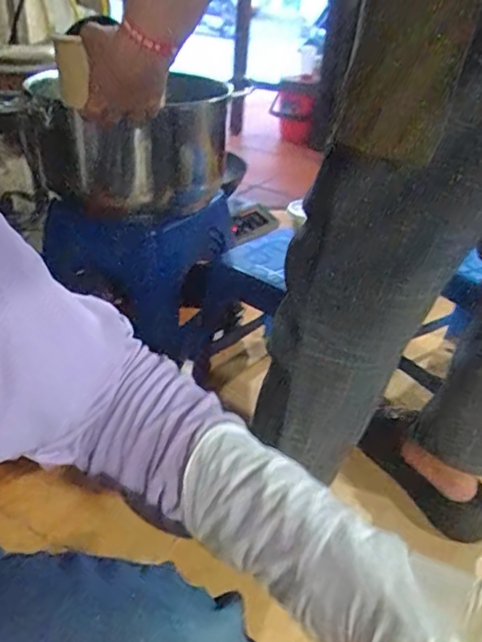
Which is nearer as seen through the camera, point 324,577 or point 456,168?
point 324,577

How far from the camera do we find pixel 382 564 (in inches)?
9.47

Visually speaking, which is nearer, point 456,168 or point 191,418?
point 191,418

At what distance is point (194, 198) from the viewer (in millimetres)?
940

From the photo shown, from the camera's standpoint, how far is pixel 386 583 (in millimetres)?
232

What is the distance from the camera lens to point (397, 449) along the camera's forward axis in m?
0.828

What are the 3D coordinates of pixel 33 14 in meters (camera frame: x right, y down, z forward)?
(-0.503, -0.743, 1.344)

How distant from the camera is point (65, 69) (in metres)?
0.703

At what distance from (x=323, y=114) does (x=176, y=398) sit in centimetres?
221.9

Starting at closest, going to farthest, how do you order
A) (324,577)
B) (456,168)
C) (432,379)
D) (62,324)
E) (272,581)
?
(324,577) < (272,581) < (62,324) < (456,168) < (432,379)

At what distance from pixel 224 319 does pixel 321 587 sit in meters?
0.939

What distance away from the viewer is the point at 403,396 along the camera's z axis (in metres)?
1.028

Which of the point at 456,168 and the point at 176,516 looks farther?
the point at 456,168

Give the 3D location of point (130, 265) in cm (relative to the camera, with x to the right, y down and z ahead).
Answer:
(-18.5, -9.4, 93.5)

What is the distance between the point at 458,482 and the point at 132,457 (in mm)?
573

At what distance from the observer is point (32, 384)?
0.939ft

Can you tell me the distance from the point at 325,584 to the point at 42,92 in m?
0.805

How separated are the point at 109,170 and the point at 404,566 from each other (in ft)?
2.394

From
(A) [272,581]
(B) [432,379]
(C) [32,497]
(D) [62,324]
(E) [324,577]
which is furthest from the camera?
(B) [432,379]

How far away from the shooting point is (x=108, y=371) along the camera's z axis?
350mm

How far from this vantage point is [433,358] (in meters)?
1.156

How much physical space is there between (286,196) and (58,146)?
55.68 inches

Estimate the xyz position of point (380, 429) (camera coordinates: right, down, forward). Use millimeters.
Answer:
(212, 165, 853)
